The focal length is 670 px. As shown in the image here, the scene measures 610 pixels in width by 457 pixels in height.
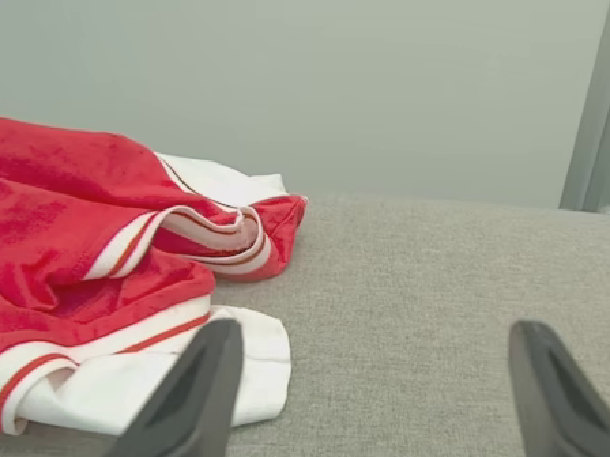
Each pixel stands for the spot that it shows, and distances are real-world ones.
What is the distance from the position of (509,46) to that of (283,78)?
0.26 m

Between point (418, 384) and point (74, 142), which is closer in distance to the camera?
point (418, 384)

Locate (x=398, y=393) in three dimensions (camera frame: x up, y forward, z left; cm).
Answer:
(-7.2, 28.1, -4.1)

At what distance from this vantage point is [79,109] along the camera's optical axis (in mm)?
826

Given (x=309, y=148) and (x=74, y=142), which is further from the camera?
(x=309, y=148)

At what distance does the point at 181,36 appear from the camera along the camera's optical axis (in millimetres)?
783

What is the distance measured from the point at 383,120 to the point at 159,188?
46.4 cm

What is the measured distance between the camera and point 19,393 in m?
0.23

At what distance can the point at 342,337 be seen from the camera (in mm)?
317

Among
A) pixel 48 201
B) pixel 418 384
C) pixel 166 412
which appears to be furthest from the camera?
pixel 48 201

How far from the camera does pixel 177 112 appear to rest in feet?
2.69

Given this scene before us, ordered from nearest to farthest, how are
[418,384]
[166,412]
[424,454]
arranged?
[166,412] < [424,454] < [418,384]

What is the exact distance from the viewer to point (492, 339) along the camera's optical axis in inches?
12.60

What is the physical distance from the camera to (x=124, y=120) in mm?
828

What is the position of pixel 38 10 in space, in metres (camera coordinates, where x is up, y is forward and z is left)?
(0.239, 0.782, 0.291)

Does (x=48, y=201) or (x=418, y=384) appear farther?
(x=48, y=201)

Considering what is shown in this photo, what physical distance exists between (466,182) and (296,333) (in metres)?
0.56

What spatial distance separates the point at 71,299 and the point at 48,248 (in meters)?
0.03

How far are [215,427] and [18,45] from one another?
0.81 meters

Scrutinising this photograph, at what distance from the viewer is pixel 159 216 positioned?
0.32 metres

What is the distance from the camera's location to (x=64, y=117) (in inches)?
32.64

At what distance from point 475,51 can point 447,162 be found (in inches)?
5.24

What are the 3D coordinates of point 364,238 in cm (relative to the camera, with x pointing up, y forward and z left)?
(-0.7, 41.9, -3.8)
